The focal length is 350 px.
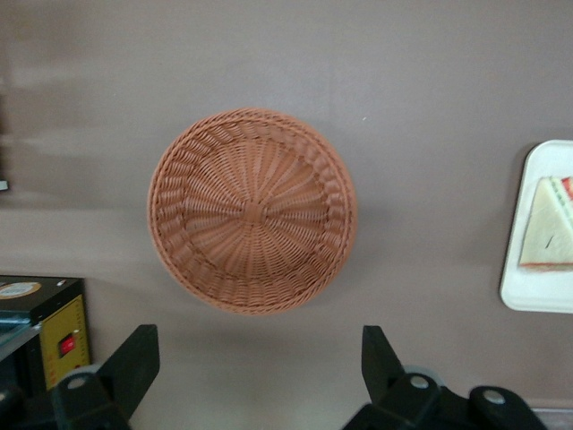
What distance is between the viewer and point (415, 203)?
20.89 inches

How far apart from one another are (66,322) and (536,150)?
74.5 cm

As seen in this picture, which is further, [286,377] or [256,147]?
[286,377]

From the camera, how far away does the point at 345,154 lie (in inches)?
20.35

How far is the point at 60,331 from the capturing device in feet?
1.665

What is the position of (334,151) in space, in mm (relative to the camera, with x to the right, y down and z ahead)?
(60, -90, 460)

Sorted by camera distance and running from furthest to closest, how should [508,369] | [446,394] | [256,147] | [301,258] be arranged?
[508,369], [301,258], [256,147], [446,394]

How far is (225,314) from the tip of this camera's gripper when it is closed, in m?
0.438

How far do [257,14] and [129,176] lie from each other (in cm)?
30.1

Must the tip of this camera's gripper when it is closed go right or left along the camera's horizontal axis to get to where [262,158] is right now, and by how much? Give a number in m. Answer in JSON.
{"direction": "left", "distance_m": 0.026}

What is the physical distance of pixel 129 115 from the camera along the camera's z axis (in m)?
0.513

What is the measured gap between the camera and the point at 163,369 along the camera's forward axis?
1.979 feet

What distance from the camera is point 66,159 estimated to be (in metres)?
0.529

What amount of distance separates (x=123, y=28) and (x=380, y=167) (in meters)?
0.420

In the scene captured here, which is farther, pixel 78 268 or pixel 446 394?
pixel 78 268

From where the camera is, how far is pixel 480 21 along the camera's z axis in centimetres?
47.5

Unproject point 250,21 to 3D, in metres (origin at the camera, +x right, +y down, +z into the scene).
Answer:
(-0.054, -0.277, 0.482)

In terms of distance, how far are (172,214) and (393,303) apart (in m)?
0.376

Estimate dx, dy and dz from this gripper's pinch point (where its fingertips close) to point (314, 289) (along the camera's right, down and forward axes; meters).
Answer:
(0.050, 0.050, 0.343)

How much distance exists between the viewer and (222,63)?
49.4 cm

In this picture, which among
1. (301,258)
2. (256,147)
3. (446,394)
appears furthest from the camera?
(301,258)

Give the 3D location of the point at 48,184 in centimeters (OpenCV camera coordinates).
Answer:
(-37.5, -5.4, 53.8)

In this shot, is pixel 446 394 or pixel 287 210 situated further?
pixel 287 210

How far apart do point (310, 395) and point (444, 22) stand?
62.1cm

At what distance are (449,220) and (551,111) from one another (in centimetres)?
20.8

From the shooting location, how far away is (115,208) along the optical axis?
54.3cm

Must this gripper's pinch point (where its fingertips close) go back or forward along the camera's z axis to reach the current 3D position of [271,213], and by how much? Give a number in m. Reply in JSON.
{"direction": "forward", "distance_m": 0.362}
